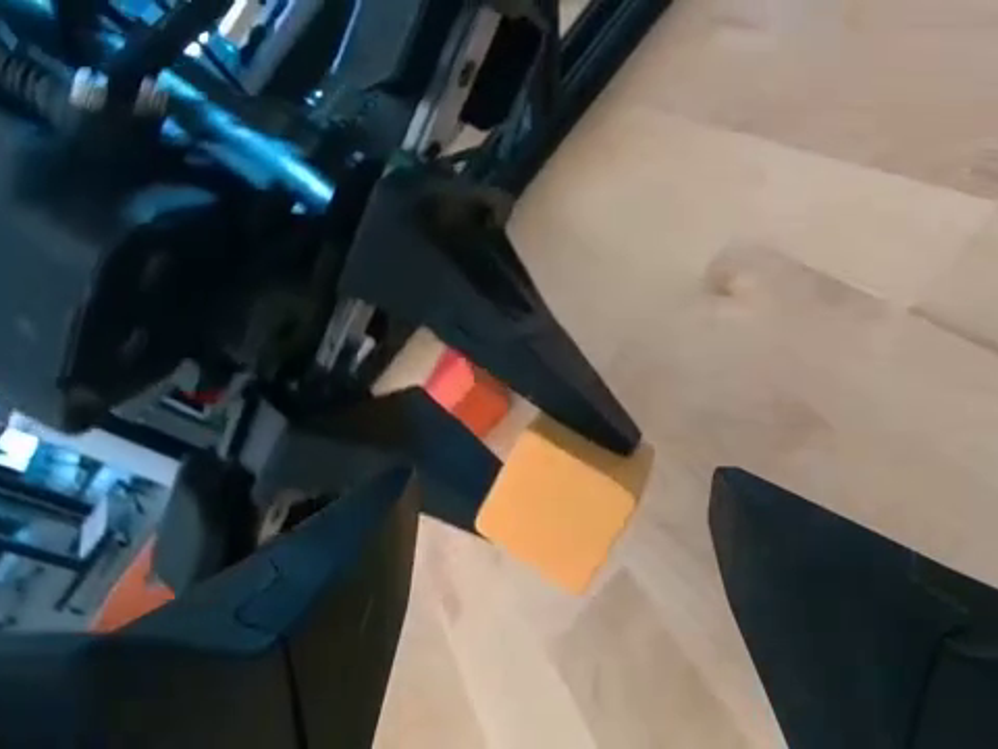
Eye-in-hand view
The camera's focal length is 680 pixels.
Only counting the approach direction, the orange block at pixel x=560, y=506 is forward of the fingertip plane by 0.032 m.
The gripper's vertical error to the orange block at pixel x=560, y=506, expressed in its own frame, is 0.021 m down.
